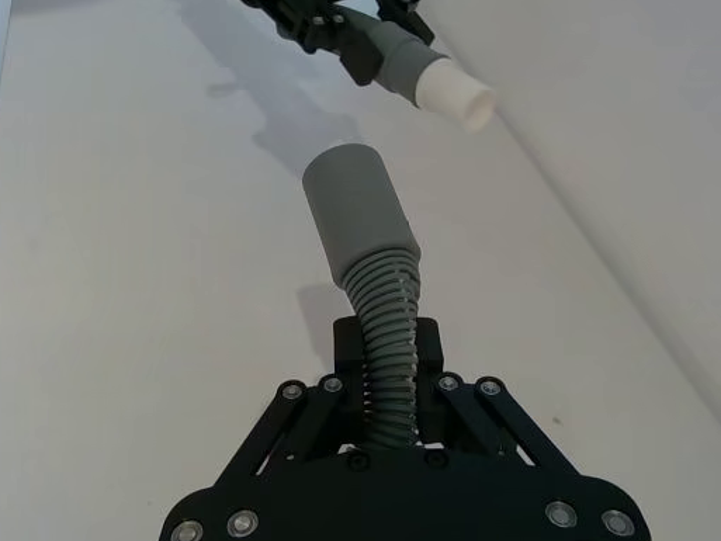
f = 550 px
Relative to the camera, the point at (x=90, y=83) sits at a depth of 16.1 inches.
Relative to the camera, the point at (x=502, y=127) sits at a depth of 24.5 inches.
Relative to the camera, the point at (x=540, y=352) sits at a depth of 16.6 inches.
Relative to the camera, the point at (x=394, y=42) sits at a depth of 9.5 inches.
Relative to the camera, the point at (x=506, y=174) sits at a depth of 22.3 inches.
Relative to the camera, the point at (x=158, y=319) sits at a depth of 12.0 inches.
